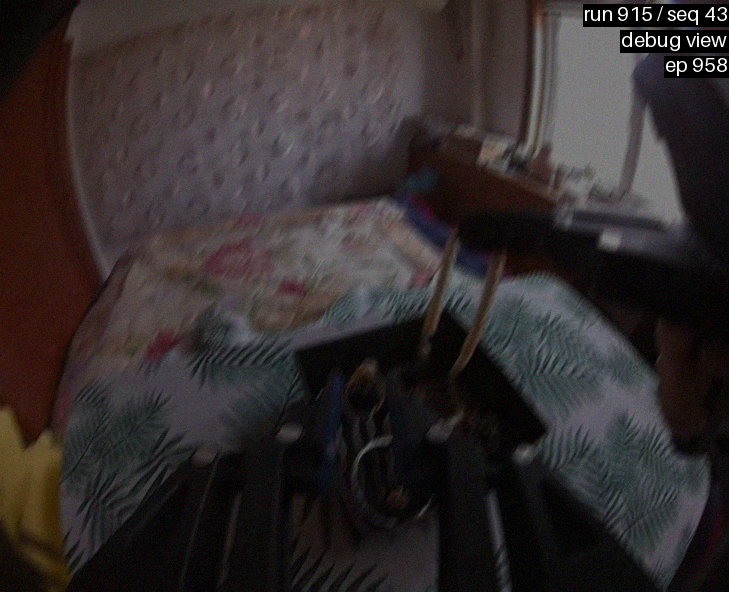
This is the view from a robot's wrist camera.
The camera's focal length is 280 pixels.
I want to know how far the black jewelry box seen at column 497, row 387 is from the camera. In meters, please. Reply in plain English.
The distance from the camera to the black jewelry box seen at column 497, row 387 is 0.176 metres.
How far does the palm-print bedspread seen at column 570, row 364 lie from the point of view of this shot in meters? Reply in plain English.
The distance between the lens and the palm-print bedspread seen at column 570, row 364 is 0.243 metres.
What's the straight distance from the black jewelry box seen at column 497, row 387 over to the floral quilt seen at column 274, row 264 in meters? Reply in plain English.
The estimated distance from the floral quilt seen at column 274, row 264 to the black jewelry box seen at column 497, row 387 is 0.836 metres.
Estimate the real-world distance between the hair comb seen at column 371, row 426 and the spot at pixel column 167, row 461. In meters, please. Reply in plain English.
The direct distance between the hair comb seen at column 371, row 426 and the spot at pixel column 167, row 461 works out to 0.164 metres.
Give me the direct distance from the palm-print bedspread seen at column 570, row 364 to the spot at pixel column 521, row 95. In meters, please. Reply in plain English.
Going straight from the palm-print bedspread seen at column 570, row 364 to the spot at pixel column 521, row 95 covers 1.955 metres.
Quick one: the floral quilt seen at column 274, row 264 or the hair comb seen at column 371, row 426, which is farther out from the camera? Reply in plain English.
Of the pair the hair comb seen at column 371, row 426 and the floral quilt seen at column 274, row 264, the one farther out is the floral quilt.
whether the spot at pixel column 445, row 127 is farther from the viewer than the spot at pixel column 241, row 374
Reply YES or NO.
YES
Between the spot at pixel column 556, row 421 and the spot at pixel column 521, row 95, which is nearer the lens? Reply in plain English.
Looking at the spot at pixel column 521, row 95 and the spot at pixel column 556, row 421, what sits nearer the lens is the spot at pixel column 556, row 421.
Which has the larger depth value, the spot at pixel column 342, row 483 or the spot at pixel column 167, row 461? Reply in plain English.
Of the two, the spot at pixel column 342, row 483 and the spot at pixel column 167, row 461, the farther is the spot at pixel column 167, row 461.
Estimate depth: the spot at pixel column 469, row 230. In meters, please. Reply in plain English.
The spot at pixel column 469, row 230 is at a depth of 0.114 metres.
